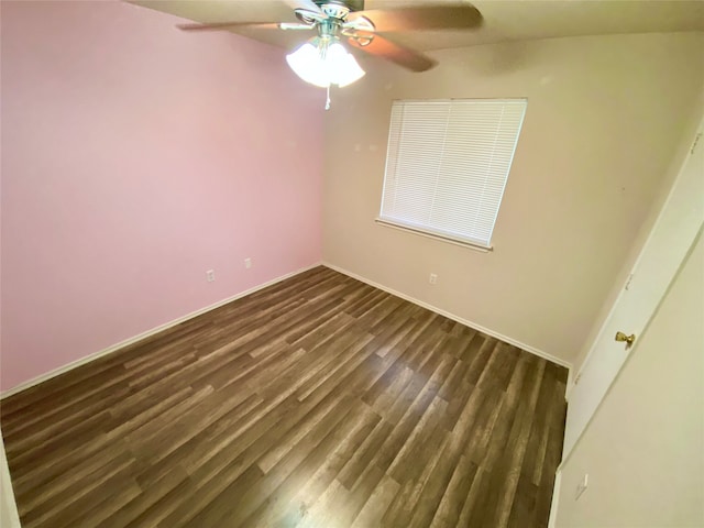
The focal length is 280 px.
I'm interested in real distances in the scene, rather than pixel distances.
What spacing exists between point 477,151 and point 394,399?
211 centimetres

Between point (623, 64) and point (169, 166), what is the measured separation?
10.4ft

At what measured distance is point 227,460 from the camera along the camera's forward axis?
1530 millimetres

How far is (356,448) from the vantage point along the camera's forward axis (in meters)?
1.63

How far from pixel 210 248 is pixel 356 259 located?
5.46 feet

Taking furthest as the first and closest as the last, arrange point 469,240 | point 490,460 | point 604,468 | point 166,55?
point 469,240 → point 166,55 → point 490,460 → point 604,468

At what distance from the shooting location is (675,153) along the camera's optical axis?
166cm

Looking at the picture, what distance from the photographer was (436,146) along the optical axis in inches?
102

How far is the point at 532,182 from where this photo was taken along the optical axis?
217cm

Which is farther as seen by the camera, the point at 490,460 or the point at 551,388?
the point at 551,388

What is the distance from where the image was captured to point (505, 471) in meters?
1.57

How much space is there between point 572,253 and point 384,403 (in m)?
1.82

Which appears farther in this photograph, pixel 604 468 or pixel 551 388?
pixel 551 388

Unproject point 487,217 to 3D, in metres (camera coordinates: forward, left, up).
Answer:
(2.46, -1.21, 0.41)

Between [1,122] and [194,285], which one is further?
[194,285]

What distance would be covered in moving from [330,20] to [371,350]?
218 cm

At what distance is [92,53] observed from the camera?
166cm

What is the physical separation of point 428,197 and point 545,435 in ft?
6.82

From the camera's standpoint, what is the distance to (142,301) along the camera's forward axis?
2.29m

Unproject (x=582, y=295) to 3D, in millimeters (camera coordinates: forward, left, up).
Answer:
(2172, -1808, -246)

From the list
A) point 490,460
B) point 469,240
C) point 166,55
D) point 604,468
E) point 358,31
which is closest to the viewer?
point 604,468

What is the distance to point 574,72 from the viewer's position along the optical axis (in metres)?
1.85

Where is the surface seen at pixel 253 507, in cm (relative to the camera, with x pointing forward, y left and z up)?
(134, 48, -118)
